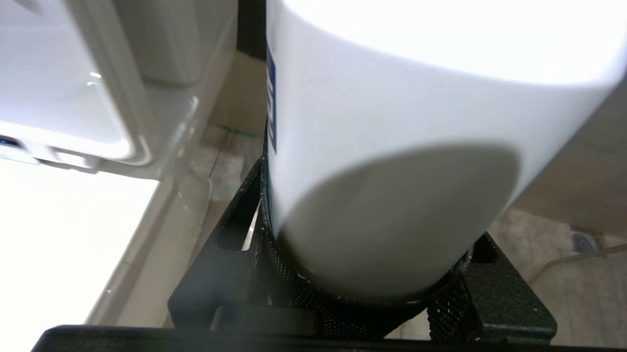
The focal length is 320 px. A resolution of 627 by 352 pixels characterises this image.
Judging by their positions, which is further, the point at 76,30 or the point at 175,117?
the point at 175,117

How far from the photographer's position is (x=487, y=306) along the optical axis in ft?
0.23

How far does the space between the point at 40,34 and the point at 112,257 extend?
150 millimetres

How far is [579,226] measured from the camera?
80.7 cm

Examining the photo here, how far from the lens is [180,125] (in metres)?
0.28

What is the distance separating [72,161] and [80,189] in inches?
0.92

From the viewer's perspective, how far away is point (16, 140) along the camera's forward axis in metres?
0.22

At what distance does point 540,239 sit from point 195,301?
93.0 centimetres

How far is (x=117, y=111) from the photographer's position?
0.18 m

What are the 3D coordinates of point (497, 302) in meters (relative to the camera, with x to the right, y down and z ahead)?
(0.042, 0.029, 0.072)

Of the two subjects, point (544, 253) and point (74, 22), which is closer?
point (74, 22)

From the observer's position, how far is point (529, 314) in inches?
2.76

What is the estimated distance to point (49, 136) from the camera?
0.686 ft

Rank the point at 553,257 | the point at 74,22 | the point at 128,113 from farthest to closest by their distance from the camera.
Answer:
the point at 553,257 > the point at 128,113 > the point at 74,22

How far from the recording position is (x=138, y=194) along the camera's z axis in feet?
0.81

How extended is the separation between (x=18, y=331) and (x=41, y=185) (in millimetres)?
100

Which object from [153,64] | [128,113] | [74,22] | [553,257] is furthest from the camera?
[553,257]

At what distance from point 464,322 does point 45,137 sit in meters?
0.26

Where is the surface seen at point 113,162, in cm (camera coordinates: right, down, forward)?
(-15.9, -1.2, 24.8)

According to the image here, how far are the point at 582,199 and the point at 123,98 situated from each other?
2.941 ft

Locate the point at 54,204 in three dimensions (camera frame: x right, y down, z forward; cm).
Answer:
(-19.3, 2.1, 23.1)

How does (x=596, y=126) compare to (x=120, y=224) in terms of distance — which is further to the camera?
(x=596, y=126)

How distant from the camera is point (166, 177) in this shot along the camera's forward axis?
26.7cm
